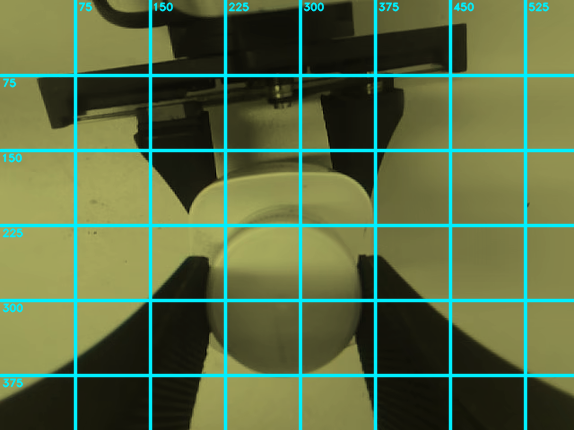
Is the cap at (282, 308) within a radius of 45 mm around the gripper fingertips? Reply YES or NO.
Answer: YES
